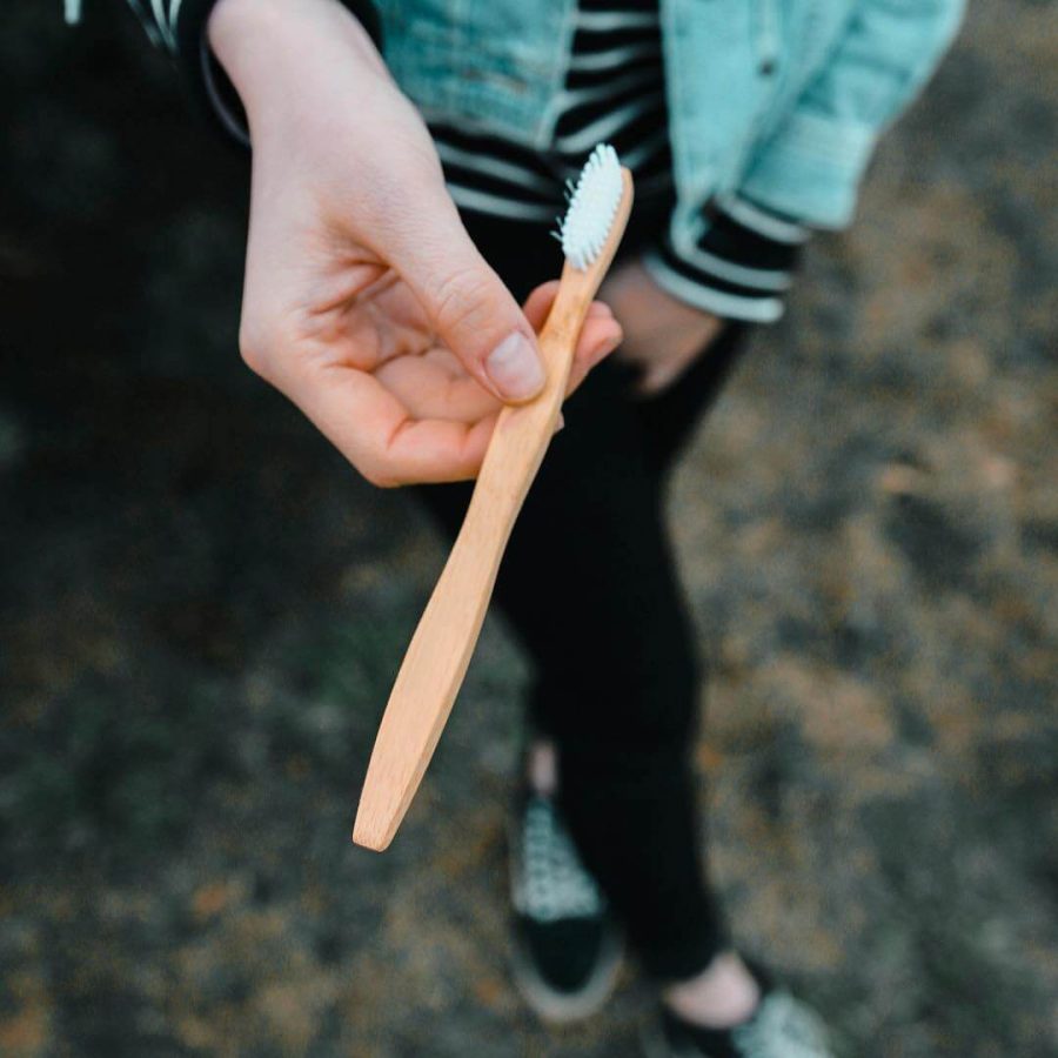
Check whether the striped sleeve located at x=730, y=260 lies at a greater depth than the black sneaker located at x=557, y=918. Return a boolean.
False
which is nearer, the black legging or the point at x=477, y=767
The black legging
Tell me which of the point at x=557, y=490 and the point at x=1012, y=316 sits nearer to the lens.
The point at x=557, y=490
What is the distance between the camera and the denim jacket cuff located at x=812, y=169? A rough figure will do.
Roughly 1.1 m
